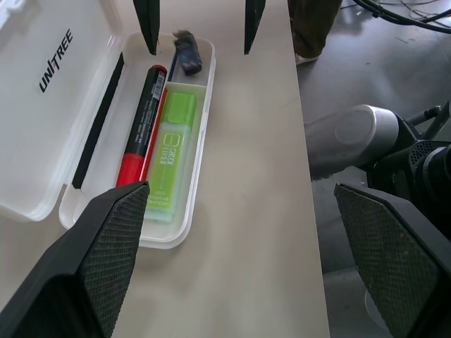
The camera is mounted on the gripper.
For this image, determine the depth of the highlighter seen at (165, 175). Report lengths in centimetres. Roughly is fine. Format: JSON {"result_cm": 21}
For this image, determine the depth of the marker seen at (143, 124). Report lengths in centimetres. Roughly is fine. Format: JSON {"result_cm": 22}
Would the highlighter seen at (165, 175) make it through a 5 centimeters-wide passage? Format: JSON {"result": true}
